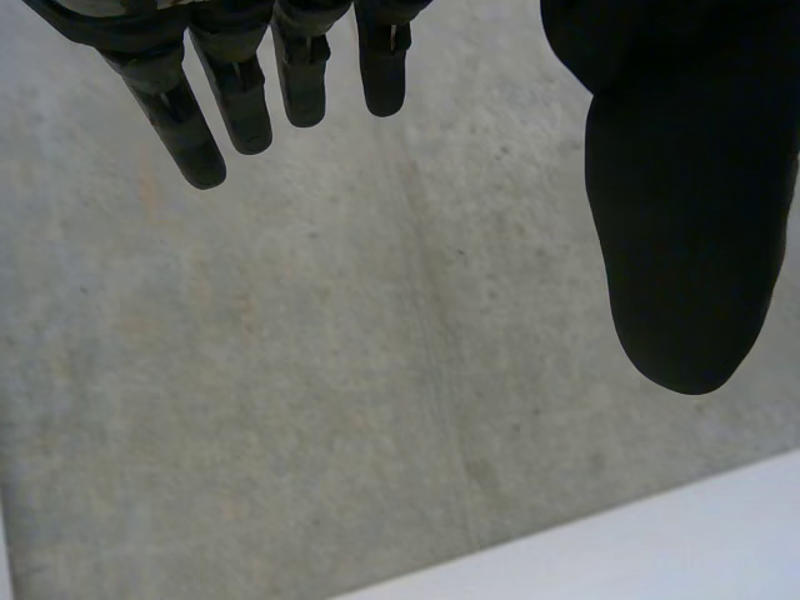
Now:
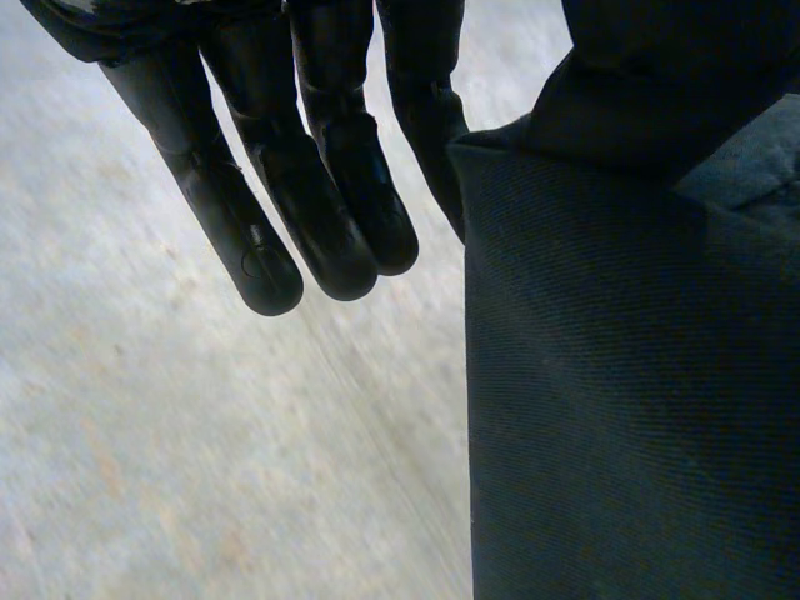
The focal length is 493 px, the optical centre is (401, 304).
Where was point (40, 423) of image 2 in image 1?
[95, 125]
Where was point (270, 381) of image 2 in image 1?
[322, 166]
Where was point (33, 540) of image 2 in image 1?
[65, 228]
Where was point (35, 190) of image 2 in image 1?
out of view
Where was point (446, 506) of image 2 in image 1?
[454, 346]
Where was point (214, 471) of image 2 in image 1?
[243, 230]
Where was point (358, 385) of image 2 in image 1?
[407, 201]
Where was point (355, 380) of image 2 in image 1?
[406, 195]
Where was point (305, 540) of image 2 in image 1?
[309, 324]
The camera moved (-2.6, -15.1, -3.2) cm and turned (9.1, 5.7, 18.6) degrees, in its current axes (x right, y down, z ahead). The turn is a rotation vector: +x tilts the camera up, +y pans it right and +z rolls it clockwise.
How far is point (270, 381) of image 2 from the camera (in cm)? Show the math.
Same point in image 1: (322, 166)
Lens distortion: small
Corrected for the turn = (322, 166) rotated by (-9.1, -5.7, -18.6) degrees = (247, 284)
Shift in y = 284 - 381 = -97 px
Pixels from centre = 284 - 304 = -20 px
Depth = (focal length × move down - pixels from centre × move ahead) / shift = (493 × (-15.1) - (-20) × (-3.2)) / (-97) = (-7444.3 - 64) / (-97) = -7508.3 / (-97) = 77.4 cm
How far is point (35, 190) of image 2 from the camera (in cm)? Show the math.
Same point in image 1: out of view, so can't triangulate
Estimated depth ≈ 78.3 cm
